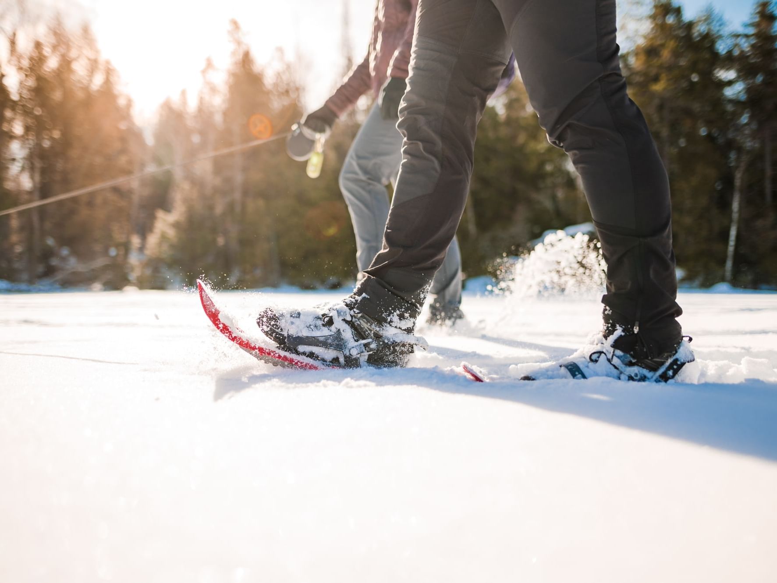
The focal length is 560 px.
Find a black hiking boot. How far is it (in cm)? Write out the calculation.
Pixel: (338, 335)
Edges: (256, 322), (424, 348)
Apparent span = sqrt((424 - 256)^2 + (348 - 322)^2) = 170 px
True span: about 31.6 cm
Distance from the camera = focal length * true span / apparent span = 560 * 31.6 / 170 = 104.1 cm
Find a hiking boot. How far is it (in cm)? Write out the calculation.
Pixel: (619, 359)
Edges: (516, 368), (692, 353)
Apparent span = sqrt((692 - 516)^2 + (368 - 353)^2) = 177 px
True span: about 29.4 cm
Distance from the camera = focal length * true span / apparent span = 560 * 29.4 / 177 = 93.0 cm
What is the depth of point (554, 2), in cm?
93.5
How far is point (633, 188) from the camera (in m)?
0.933
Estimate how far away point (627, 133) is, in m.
0.942
